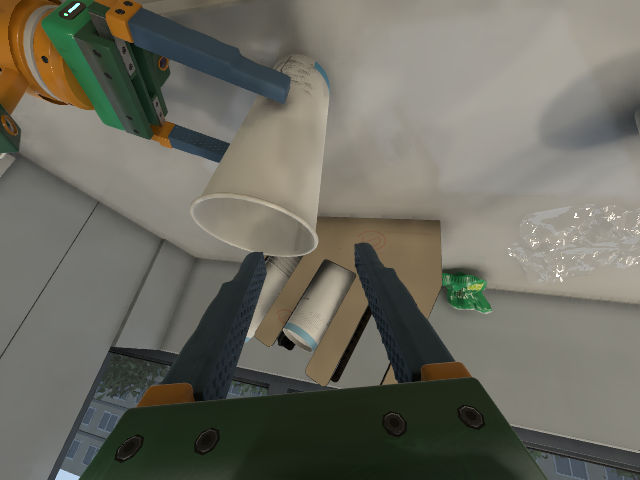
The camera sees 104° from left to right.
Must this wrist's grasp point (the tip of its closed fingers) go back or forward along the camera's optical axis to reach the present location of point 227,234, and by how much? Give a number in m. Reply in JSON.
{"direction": "forward", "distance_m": 0.044}

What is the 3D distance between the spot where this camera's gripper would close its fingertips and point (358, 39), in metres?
0.185

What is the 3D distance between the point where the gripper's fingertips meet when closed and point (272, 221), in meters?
0.080

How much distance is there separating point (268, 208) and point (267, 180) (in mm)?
85

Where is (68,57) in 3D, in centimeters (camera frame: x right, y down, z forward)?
(-16.6, -12.0, 16.6)

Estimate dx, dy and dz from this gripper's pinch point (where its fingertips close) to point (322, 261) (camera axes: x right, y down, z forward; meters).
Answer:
(0.011, 0.025, 0.268)

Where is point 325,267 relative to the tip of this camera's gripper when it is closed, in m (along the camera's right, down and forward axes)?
(0.016, 0.036, 0.273)

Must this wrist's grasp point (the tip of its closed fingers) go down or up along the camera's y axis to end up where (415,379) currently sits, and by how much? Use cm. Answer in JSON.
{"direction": "down", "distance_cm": 2.8}

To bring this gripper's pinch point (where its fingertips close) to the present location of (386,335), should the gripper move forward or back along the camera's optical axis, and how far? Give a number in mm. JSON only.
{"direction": "back", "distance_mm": 72}

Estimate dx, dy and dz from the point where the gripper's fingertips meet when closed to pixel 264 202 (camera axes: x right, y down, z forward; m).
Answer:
(-0.025, -0.034, -0.025)

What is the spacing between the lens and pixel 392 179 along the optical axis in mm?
351

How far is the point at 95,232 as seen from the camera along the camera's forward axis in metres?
0.585

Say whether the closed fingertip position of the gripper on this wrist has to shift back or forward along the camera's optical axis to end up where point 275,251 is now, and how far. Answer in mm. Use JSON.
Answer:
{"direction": "forward", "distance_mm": 54}

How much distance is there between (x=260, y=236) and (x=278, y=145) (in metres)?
0.088

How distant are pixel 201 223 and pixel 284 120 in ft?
0.318

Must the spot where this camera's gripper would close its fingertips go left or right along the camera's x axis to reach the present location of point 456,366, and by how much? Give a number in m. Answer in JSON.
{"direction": "right", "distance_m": 0.045}

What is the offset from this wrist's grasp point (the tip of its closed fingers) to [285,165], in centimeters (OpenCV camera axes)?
(-1.6, -6.1, -0.5)

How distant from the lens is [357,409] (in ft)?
0.173

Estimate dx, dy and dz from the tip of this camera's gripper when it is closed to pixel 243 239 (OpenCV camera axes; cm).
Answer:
(-6.0, -1.3, 5.2)

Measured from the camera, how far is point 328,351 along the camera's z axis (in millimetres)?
370
